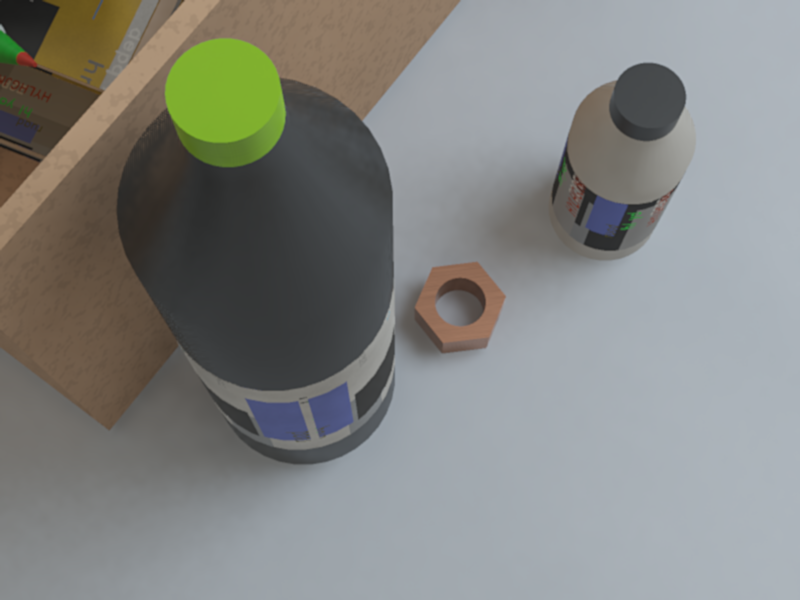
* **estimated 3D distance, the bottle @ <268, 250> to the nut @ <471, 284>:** 27 cm
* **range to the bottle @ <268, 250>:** 38 cm
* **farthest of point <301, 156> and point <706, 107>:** point <706, 107>
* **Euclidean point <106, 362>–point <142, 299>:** 3 cm
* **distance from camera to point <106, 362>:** 56 cm
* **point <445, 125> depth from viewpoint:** 67 cm
